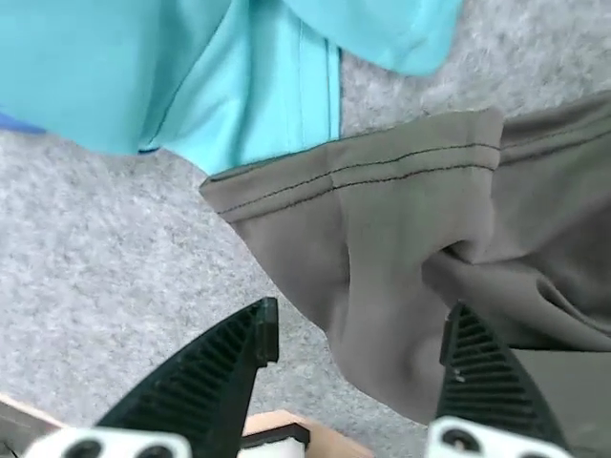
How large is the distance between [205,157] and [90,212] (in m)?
0.062

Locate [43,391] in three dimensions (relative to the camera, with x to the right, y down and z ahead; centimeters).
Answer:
(-14.2, 9.3, 24.5)

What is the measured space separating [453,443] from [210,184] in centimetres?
13.1

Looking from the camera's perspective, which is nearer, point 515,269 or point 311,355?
point 515,269

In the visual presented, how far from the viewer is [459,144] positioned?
16.6 cm

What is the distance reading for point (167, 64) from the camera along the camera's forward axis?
0.432 feet

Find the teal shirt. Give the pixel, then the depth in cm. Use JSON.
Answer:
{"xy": [219, 76], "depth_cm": 14.7}

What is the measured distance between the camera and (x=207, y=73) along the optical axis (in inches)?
5.70

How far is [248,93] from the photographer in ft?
0.527

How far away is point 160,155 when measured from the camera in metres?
0.177

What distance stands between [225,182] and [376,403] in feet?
0.549

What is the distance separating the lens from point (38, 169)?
17.9 cm

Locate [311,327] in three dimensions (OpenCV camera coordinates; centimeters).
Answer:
(0.8, 5.3, 22.7)

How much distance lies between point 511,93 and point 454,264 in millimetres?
69

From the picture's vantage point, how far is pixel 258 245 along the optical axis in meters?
0.192

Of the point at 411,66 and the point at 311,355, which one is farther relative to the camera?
the point at 311,355

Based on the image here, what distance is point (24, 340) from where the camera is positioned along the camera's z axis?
22.6cm
